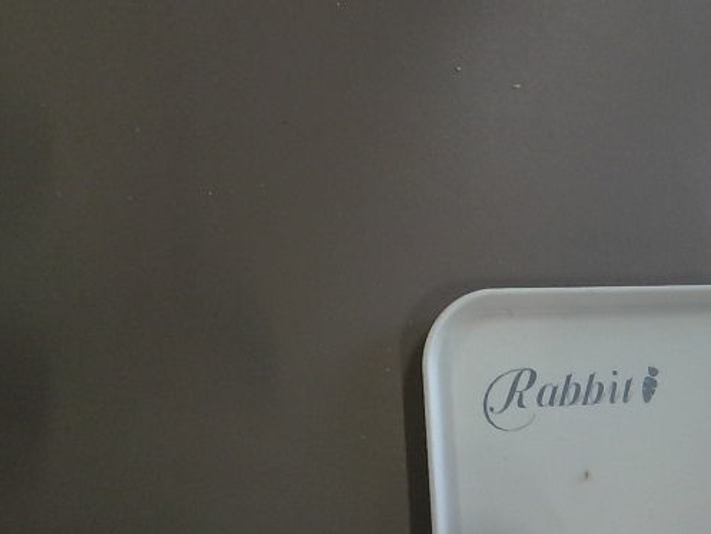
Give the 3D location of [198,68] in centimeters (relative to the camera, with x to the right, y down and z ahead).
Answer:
(-7.2, -9.2, 31.3)

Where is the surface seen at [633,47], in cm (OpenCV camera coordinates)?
(14.7, -11.6, 34.6)

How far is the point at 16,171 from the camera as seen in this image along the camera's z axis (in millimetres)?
293

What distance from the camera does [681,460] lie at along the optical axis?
0.985ft

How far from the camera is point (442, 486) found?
11.15 inches

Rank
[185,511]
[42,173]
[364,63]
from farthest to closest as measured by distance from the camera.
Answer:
[364,63] > [42,173] > [185,511]

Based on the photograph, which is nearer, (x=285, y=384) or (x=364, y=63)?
(x=285, y=384)

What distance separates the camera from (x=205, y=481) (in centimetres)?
27.5

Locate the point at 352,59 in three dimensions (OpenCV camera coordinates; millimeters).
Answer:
(-1, -100, 324)

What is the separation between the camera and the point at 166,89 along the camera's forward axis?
0.309 m

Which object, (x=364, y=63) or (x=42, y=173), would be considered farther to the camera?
(x=364, y=63)

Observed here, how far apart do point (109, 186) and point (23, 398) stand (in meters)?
0.094

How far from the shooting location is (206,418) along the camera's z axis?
28.0 centimetres

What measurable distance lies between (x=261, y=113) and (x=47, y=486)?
7.12 inches

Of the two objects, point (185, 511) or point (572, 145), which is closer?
point (185, 511)

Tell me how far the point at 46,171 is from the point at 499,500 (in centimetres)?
24.2

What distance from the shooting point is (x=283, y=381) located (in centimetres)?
28.8

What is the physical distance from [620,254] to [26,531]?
28.5cm

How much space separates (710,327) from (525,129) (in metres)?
0.133

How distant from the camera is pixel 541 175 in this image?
324 millimetres

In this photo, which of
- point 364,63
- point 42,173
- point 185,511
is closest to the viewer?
point 185,511

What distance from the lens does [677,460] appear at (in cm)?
30.0
